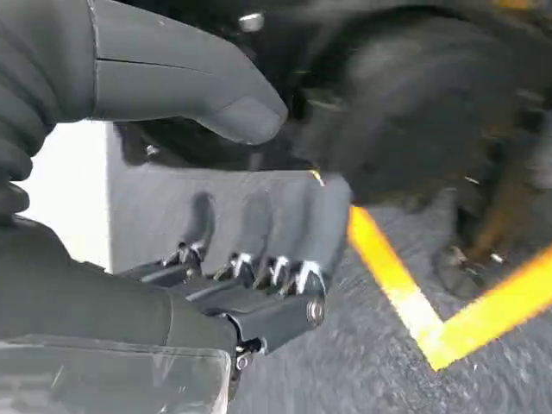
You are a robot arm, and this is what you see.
Is the surface at <548, 236> nearer to the camera than the surface at <299, 394>, or the other way round?

The surface at <548, 236>.

How long would a straight line from the surface at <548, 236> to the surface at <545, 295> be?

Roughly 10.5 cm.

Quick one: depth of the surface at <490, 371>?

Roughly 65.4 cm.

distance from camera to the surface at <445, 265>?

Roughly 76.3 cm.

Which is closest to the camera between the surface at <545, 295> and the surface at <381, 392>?

The surface at <545, 295>.

What depth does the camera see the surface at <505, 300> at?

Roughly 67.1 cm.

